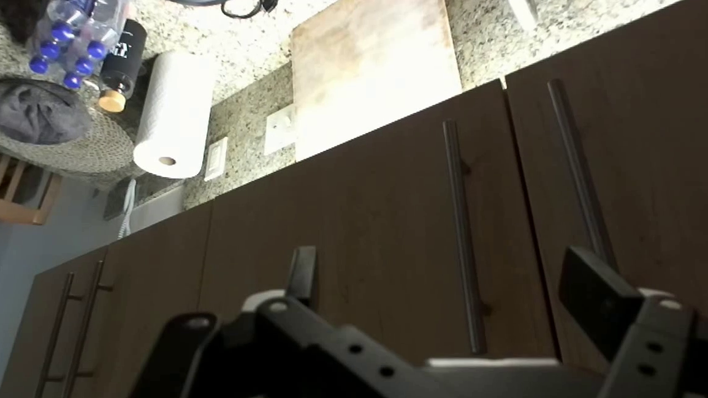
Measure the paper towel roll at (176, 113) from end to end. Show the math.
True span ≈ 32.6 cm
Opposite edges: (163, 176), (190, 54)
Span in pixels = √((190 - 163)² + (176 - 54)²) = 125 px
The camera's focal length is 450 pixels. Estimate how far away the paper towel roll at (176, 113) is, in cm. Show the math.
Distance = focal length · true span / span in pixels = 450 · 32.6 / 125 = 117.4 cm
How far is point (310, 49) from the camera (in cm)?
104.5
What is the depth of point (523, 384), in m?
0.091
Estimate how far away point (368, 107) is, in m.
0.896
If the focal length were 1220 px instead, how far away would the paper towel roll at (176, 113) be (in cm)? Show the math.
Distance = focal length · true span / span in pixels = 1220 · 32.6 / 125 = 318.2 cm
